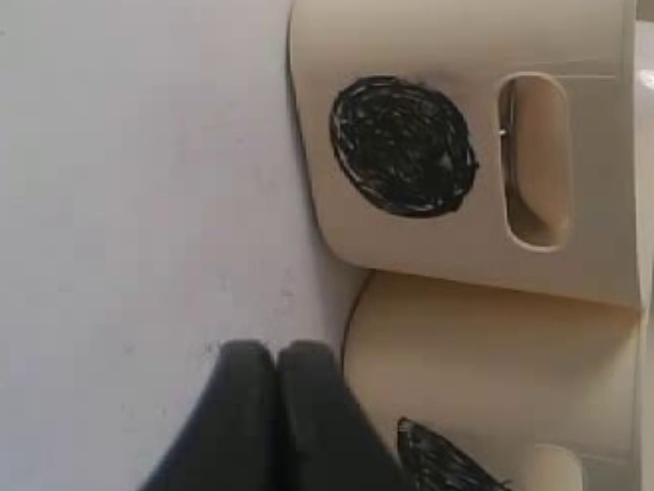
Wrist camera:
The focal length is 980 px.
Depth comparison of point (348, 146) and point (68, 370): the farther is point (348, 146).
From the look of it, point (509, 40) is 36.6 centimetres from the camera.
The camera is separated from point (122, 408) by 31.2 centimetres.
From the camera's viewpoint, the farther of point (472, 138) and point (84, 70) is point (472, 138).
